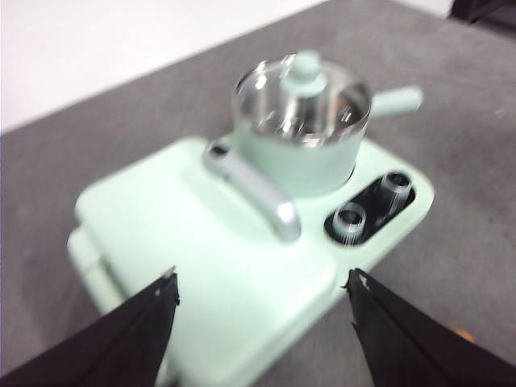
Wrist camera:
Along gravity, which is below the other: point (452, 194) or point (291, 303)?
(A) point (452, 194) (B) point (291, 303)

A

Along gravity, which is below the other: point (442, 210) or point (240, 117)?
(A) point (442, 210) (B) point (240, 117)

A

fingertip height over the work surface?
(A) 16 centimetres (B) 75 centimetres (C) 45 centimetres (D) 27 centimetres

D

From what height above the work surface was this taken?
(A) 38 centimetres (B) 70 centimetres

A

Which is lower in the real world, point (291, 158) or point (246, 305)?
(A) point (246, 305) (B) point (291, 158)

A

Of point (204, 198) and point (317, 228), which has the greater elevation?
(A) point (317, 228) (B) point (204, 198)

B

